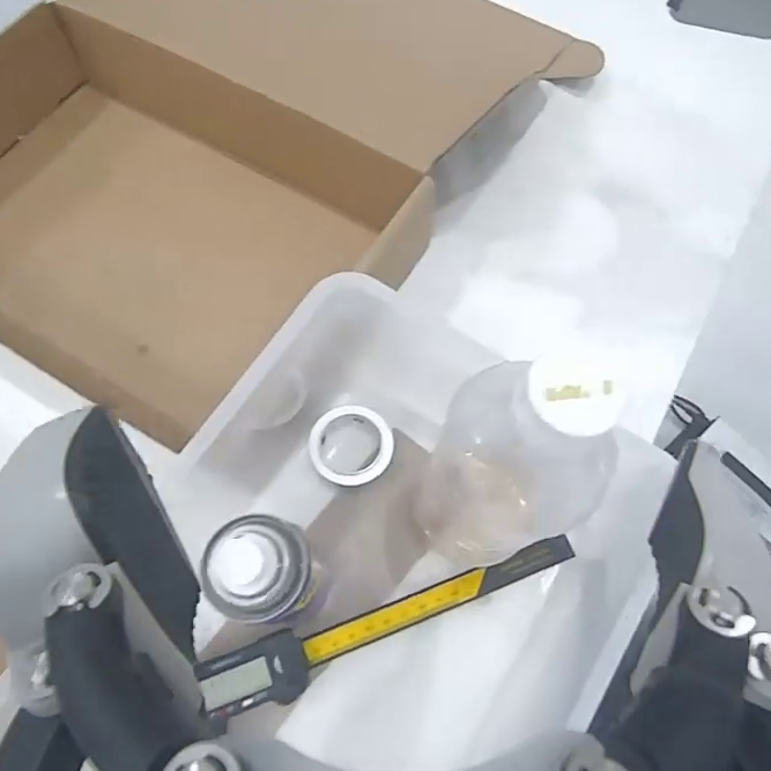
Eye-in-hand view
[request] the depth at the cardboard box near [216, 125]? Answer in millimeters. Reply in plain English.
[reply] The estimated depth of the cardboard box near [216, 125] from the camera is 391 millimeters.
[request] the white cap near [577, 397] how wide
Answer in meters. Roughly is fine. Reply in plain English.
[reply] To grasp the white cap near [577, 397], the gripper must open about 0.03 meters.
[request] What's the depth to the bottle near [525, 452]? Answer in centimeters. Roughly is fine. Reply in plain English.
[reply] Relative to the camera, the bottle near [525, 452] sits at a depth of 17 centimeters.
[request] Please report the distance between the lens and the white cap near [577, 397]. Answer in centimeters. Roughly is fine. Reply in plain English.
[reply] The distance from the camera to the white cap near [577, 397] is 15 centimeters.
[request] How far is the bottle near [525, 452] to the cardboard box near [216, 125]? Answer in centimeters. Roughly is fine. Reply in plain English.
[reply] The estimated distance from the cardboard box near [216, 125] to the bottle near [525, 452] is 36 centimeters.
